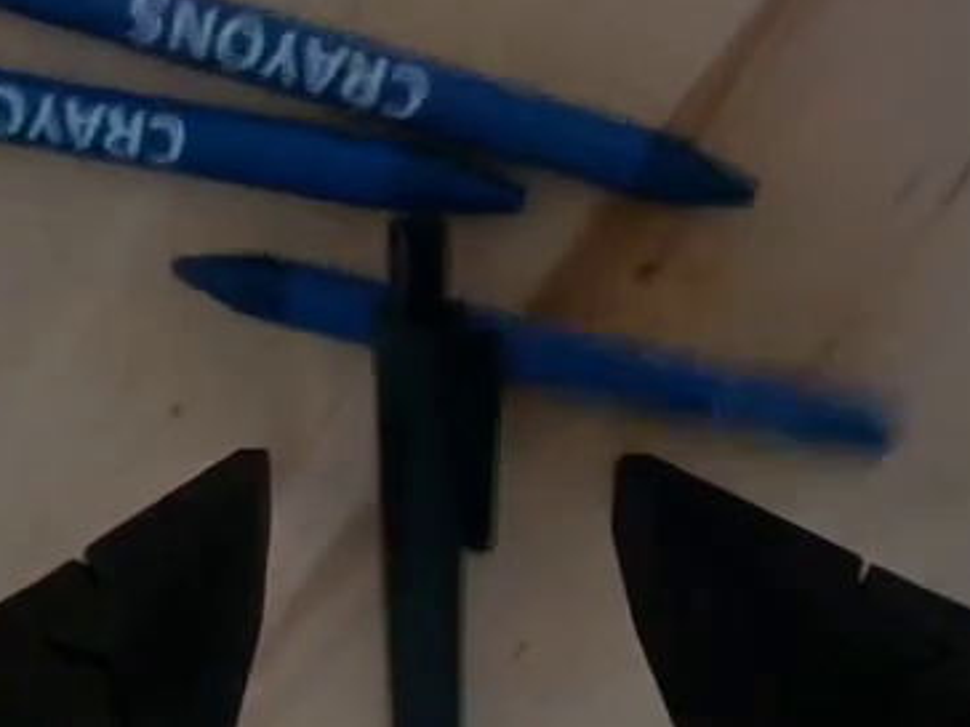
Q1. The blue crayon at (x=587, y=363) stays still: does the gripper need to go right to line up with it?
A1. yep

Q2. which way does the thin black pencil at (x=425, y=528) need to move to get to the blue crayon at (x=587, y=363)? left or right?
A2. right

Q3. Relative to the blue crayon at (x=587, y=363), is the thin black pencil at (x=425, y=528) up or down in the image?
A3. down

